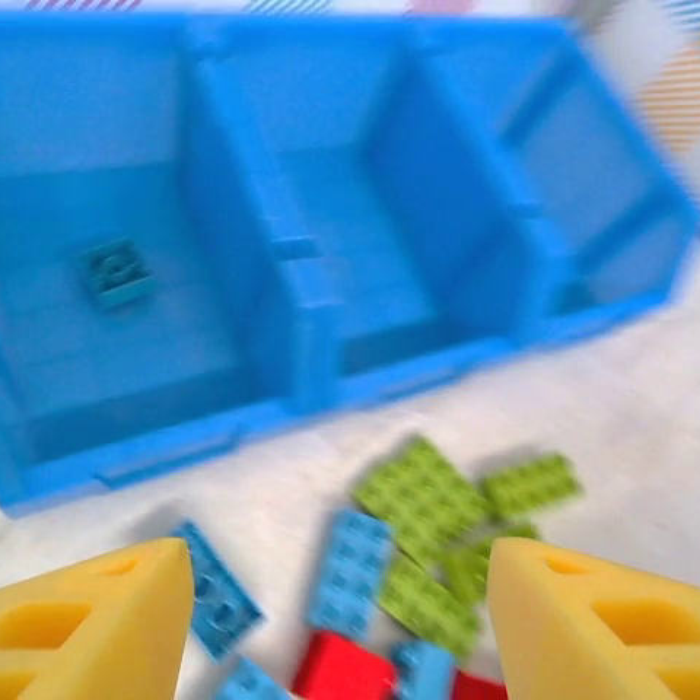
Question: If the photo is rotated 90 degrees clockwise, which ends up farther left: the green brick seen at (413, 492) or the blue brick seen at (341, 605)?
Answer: The blue brick

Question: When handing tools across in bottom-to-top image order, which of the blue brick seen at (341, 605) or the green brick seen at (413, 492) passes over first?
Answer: The blue brick

